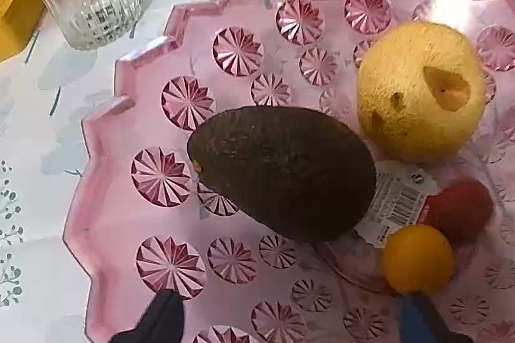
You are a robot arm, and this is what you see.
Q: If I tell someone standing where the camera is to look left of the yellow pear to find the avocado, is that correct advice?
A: Yes.
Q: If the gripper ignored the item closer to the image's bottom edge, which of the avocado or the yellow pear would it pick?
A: The yellow pear.
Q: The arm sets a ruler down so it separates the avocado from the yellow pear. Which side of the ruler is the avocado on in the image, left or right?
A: Left.
